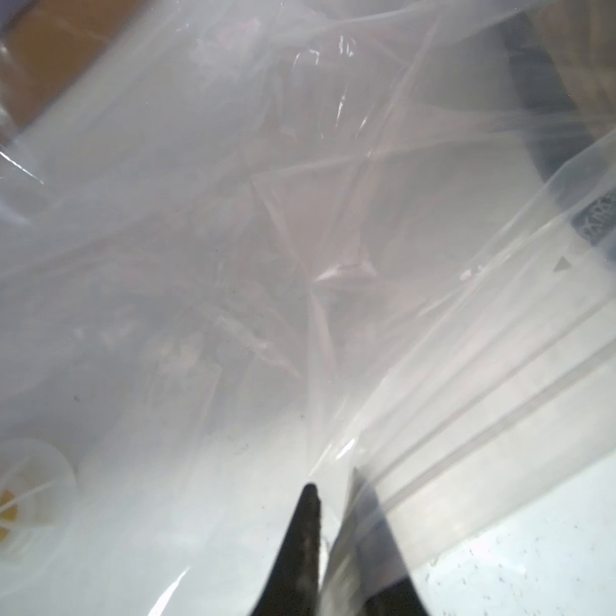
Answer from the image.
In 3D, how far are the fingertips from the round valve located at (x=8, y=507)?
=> 15.6 cm
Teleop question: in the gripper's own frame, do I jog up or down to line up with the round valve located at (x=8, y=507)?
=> down
